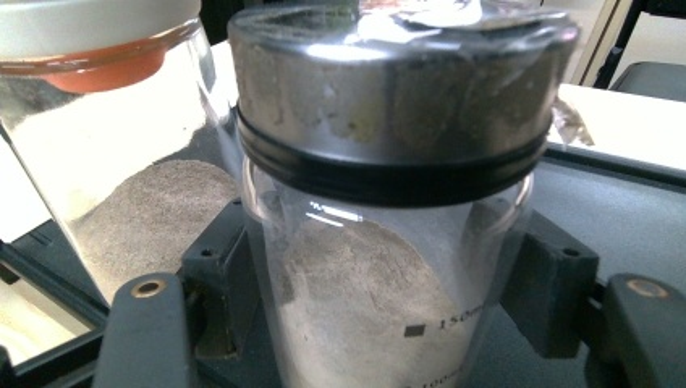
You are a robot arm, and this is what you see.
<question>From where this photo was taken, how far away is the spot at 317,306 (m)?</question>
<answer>I'd estimate 0.068 m.</answer>
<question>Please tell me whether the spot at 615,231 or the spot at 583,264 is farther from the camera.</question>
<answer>Farther: the spot at 615,231</answer>
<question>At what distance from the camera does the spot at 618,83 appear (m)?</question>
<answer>0.960 m.</answer>
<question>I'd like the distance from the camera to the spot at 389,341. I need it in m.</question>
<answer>About 0.068 m.</answer>
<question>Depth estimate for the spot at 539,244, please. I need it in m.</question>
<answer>The spot at 539,244 sits about 0.074 m away.</answer>
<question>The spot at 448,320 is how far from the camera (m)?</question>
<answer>Its depth is about 0.067 m.</answer>
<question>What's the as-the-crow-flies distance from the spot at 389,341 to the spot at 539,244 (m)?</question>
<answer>About 0.038 m apart.</answer>
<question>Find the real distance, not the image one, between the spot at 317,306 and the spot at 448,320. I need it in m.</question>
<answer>Around 0.025 m.</answer>
